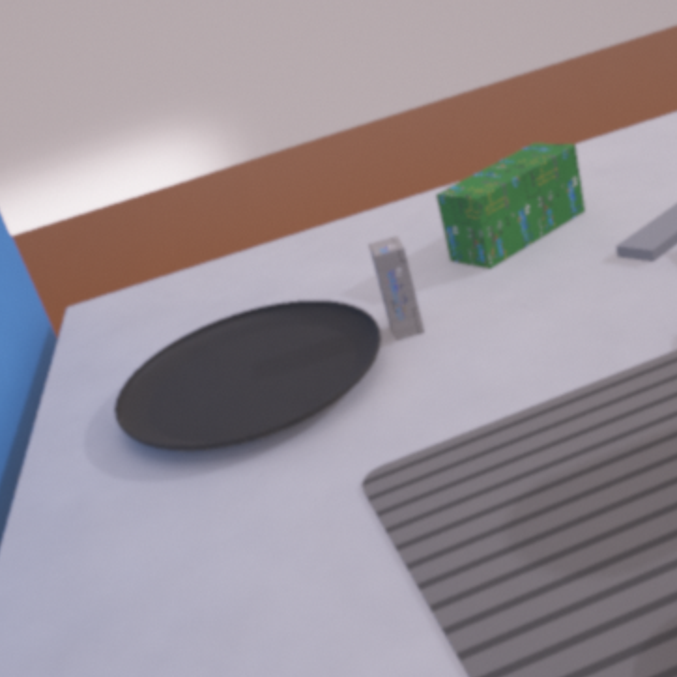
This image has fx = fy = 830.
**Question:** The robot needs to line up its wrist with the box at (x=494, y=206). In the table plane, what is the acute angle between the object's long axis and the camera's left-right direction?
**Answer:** 38°

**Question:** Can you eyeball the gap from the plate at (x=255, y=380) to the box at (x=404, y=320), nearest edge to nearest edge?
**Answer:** 0.009 m

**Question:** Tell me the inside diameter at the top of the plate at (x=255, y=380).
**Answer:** 0.187 m

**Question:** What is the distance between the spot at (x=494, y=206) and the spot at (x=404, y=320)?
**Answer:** 0.129 m

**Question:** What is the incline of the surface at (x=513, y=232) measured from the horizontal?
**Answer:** 90°

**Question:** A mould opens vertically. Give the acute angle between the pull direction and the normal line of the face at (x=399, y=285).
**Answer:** 90°

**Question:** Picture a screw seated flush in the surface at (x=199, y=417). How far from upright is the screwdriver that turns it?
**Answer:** 0°

